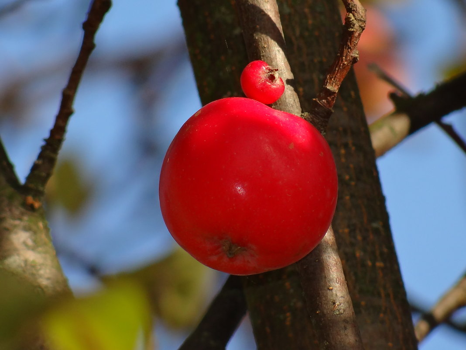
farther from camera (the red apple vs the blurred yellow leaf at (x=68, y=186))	the blurred yellow leaf
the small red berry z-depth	26.1 cm
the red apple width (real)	5.3 cm
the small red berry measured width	1.4 cm
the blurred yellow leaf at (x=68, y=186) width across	2.9 cm
